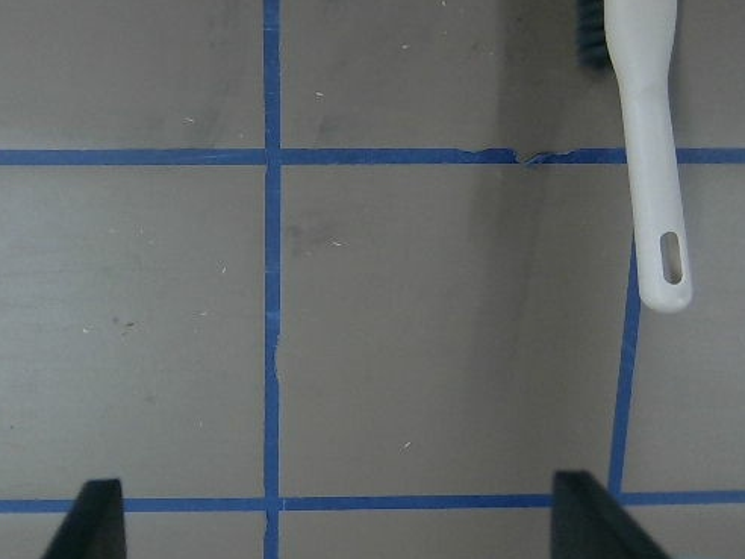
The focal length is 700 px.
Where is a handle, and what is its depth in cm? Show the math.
Pixel: (659, 232)
Edges: (646, 88), (667, 311)
Size in the image = sqrt((667 - 646)^2 + (311 - 88)^2) = 224 px
Physical size: about 12.1 cm
Depth = focal length * physical size / size in the image = 700 * 12.1 / 224 = 37.8 cm
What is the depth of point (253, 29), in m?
0.424
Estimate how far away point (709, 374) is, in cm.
47.3
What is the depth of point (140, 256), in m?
0.450
